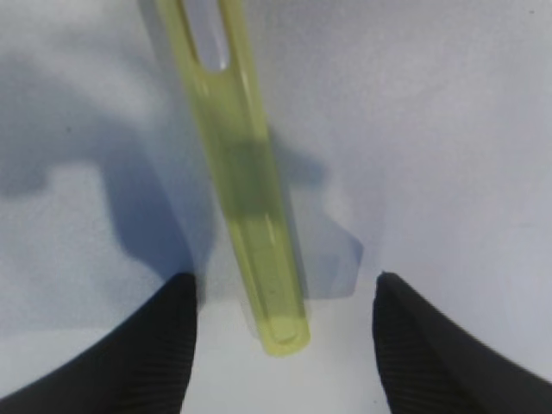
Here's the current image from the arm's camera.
the yellow-green translucent knife located at x=251, y=197 distance from fingertips - 4 cm.
